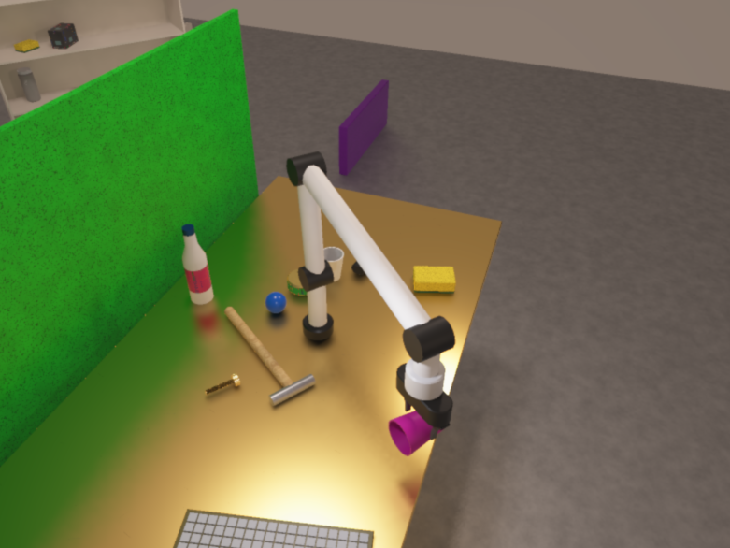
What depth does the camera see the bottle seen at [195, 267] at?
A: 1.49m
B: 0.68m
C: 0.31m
A
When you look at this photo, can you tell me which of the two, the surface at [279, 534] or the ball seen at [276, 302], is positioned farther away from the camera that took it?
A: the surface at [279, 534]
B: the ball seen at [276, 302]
B
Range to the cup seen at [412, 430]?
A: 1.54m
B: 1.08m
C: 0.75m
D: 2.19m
B
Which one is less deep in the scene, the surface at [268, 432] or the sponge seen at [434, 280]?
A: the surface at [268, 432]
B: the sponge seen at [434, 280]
A
